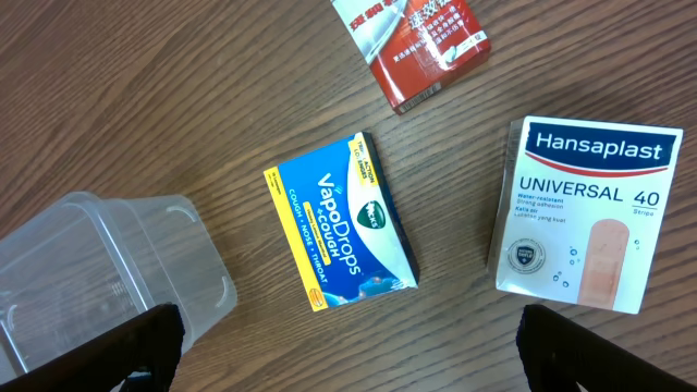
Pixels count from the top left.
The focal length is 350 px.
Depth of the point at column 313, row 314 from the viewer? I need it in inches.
approx. 11.6 in
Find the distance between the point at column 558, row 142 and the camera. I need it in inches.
approx. 7.9 in
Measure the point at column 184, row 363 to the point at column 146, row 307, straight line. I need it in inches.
approx. 6.0 in
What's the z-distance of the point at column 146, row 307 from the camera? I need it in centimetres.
approx. 21.6 cm
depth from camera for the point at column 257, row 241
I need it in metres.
approx. 0.300 m
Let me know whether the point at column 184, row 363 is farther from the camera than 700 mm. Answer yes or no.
no
